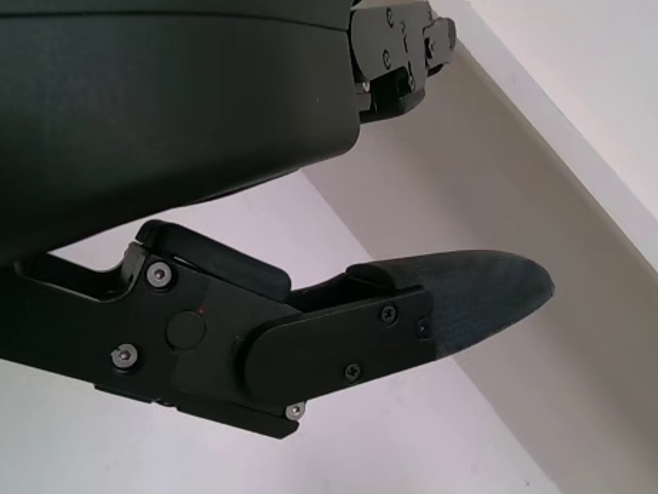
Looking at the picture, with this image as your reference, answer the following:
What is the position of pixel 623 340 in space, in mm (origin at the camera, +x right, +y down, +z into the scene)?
(206, 66, 394)

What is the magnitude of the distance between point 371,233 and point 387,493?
20.8 centimetres

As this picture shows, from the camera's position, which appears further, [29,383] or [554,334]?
[554,334]

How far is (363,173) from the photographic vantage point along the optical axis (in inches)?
17.63

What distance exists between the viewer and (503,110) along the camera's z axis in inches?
15.72

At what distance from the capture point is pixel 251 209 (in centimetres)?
38.0

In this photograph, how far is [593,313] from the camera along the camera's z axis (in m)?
0.40

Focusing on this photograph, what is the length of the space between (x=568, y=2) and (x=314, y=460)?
0.35 meters

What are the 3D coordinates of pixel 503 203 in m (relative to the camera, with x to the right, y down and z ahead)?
(0.127, -0.031, 0.414)

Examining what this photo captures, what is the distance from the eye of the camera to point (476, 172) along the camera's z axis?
418 millimetres

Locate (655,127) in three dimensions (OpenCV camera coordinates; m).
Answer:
(0.225, -0.082, 0.393)

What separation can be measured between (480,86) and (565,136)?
72 millimetres

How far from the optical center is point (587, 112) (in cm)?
39.9

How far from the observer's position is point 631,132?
15.56 inches

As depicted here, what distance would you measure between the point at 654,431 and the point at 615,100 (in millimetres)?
235

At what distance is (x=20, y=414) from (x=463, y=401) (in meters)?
0.29

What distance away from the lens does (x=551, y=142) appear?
371 millimetres

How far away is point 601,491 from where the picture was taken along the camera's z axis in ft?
1.33

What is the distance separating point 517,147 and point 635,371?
17.8cm

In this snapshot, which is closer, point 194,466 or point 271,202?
point 194,466
